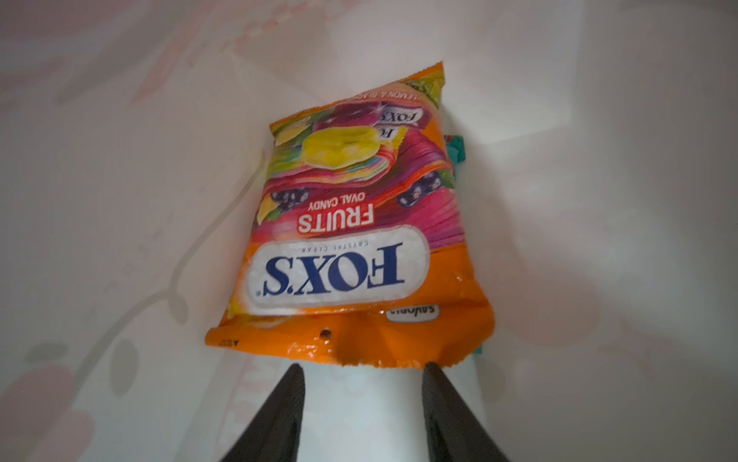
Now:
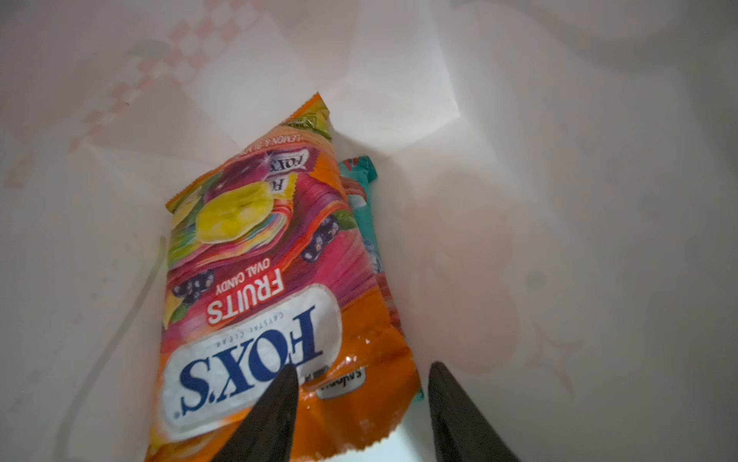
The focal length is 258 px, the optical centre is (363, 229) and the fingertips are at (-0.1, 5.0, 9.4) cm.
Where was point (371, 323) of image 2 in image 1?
[456, 270]
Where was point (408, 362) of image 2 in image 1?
[486, 312]
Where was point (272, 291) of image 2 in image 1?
[361, 221]
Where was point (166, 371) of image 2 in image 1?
[255, 257]
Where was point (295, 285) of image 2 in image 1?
[385, 222]
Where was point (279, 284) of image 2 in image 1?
[369, 217]
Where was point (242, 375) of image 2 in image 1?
[320, 280]
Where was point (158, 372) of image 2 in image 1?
[245, 255]
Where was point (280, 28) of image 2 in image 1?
out of view
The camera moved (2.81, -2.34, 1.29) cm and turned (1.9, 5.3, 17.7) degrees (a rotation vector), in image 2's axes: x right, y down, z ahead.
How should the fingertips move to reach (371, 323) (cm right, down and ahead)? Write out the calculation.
In image 1: (456, 270)
Lens distortion: small
Without the rotation = (456, 270) rotated by (-1.9, -5.3, -17.7) degrees = (440, 251)
Parallax in y = 251 - 323 = -72 px
Pixels from centre = 251 - 229 = 22 px
Depth = (focal length * move down - pixels from centre * move ahead) / parallax = (258 * (-2.34) - 22 * 1.29) / (-72) = (-603.72 - 28.38) / (-72) = -632.1 / (-72) = 8.8 cm
Right of the camera ~ 0.3 cm
Down from the camera ~ 3.0 cm
From the fingertips = (right, down, depth) - fingertips = (0.3, 3.0, 8.8) - (-0.1, 5.0, 9.4) = (0.4, -2.0, -0.6) cm
Between the fingers? no
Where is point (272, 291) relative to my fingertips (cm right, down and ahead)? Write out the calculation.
In image 1: (361, 221)
Lens distortion: small
Without the rotation = (361, 221) rotated by (-1.9, -5.3, -17.7) degrees = (336, 234)
Parallax in x = 336 - 272 = 64 px
Pixels from centre = 336 - 363 = -27 px
Depth = (focal length * move right - pixels from centre * move ahead) / parallax = (258 * 2.81 - (-27) * 1.29) / 64 = (724.98 - (-34.83)) / 64 = 759.81 / 64 = 11.9 cm
Right of the camera ~ -4.2 cm
Down from the camera ~ 2.7 cm
From the fingertips = (right, down, depth) - fingertips = (-4.2, 2.7, 11.9) - (-0.1, 5.0, 9.4) = (-4.1, -2.3, 2.5) cm
Between the fingers? no
